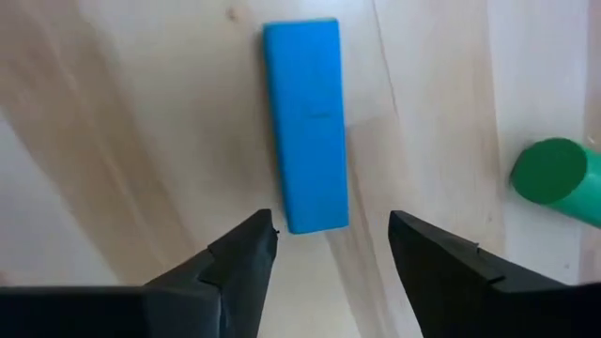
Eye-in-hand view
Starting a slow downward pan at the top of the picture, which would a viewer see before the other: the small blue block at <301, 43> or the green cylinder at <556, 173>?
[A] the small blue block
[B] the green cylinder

[A] the small blue block

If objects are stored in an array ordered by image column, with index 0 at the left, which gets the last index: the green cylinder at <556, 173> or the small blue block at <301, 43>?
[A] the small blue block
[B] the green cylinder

[B] the green cylinder

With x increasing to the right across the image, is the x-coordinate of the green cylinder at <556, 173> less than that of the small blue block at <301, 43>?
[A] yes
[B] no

[B] no

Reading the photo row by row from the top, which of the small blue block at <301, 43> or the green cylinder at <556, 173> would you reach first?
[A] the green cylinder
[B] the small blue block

[B] the small blue block

